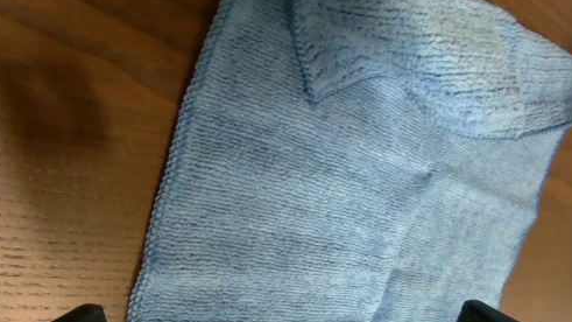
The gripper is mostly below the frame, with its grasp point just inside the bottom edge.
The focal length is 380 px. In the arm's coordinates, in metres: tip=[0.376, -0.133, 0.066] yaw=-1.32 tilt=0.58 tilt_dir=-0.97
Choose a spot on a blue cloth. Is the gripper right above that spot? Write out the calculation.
Blue cloth: pixel (381, 107)
Going straight down, the gripper lands at: (177, 226)
Offset right in the image ≈ 0.108 m
Offset up in the image ≈ 0.046 m
Image right, in the arm's axes = (cos(yaw), sin(yaw)) = (cos(-1.32), sin(-1.32)) = (0.248, -0.969)
Image up, in the arm's axes = (-sin(yaw), cos(yaw)) = (0.969, 0.248)
Move = offset right * image right + offset up * image up = 0.108 * (0.248, -0.969) + 0.046 * (0.969, 0.248) = (0.071, -0.093) m
New position = tip + move = (0.376, -0.133) + (0.071, -0.093) = (0.447, -0.226) m
Distance to move = sqrt(0.071^2 + (-0.093)^2) = 0.117 m
Lined up (within 0.02 m)? 0.117 >= 0.02, so no
